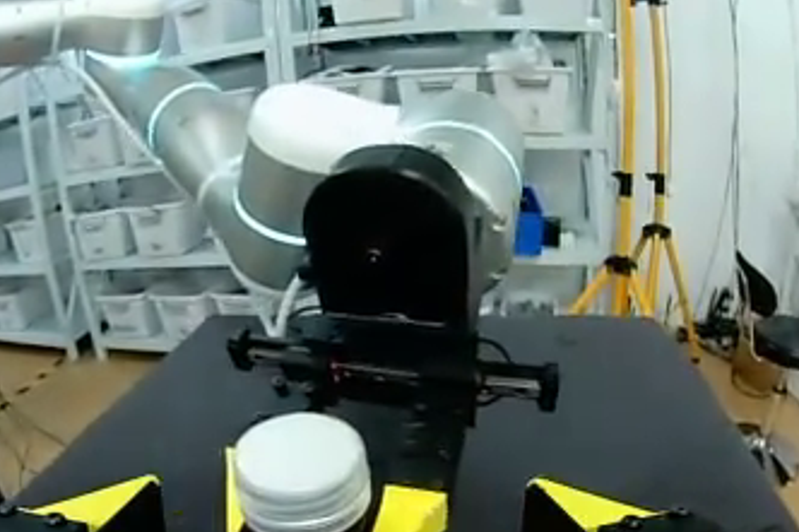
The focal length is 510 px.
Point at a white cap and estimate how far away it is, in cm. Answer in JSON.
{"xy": [302, 465], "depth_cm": 13.7}
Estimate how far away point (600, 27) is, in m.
1.35
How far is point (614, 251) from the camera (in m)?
1.61
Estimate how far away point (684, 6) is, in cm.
159.1
